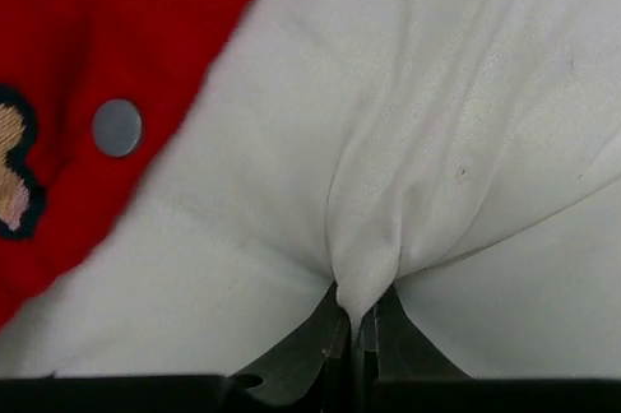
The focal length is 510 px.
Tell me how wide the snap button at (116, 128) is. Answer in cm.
1.5 centimeters
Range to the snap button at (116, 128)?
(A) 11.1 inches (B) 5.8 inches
(B) 5.8 inches
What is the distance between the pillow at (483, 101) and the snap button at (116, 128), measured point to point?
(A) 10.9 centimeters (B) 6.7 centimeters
(A) 10.9 centimeters
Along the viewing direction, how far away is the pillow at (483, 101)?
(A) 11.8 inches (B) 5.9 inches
(B) 5.9 inches
